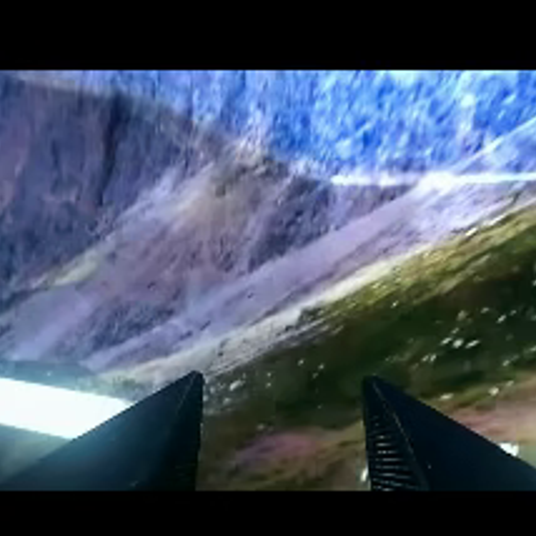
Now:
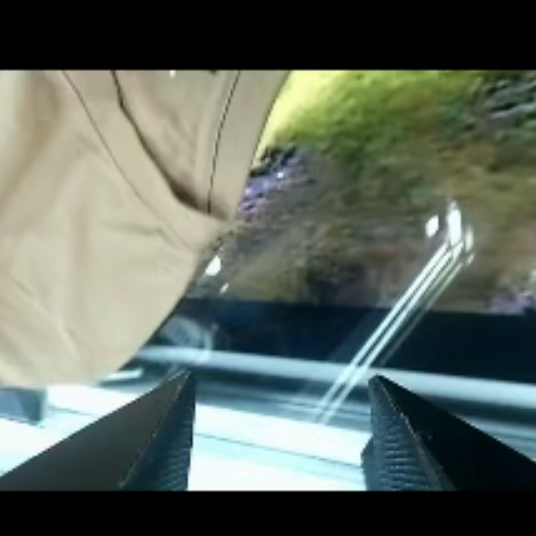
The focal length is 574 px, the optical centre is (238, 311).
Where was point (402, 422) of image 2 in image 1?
on the gripper
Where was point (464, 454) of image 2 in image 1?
on the gripper
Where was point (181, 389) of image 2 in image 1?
on the gripper
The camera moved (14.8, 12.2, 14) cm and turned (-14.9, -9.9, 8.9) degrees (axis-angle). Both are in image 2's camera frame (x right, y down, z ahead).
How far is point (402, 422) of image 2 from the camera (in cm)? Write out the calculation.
Same point in image 1: it moves with the camera, so can't triangulate
Depth by eye ≈ 13.8 cm
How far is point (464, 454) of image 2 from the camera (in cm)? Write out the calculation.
Same point in image 1: it moves with the camera, so can't triangulate
Depth by eye ≈ 11.9 cm
